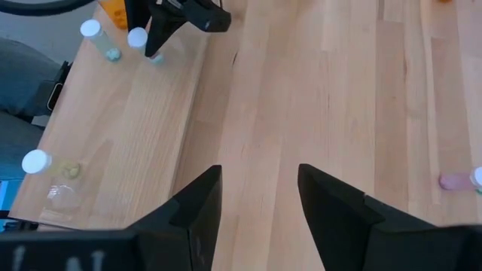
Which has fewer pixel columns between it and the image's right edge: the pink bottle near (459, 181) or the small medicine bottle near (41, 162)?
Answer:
the pink bottle
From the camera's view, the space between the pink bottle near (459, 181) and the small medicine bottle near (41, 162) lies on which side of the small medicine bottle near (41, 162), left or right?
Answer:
right
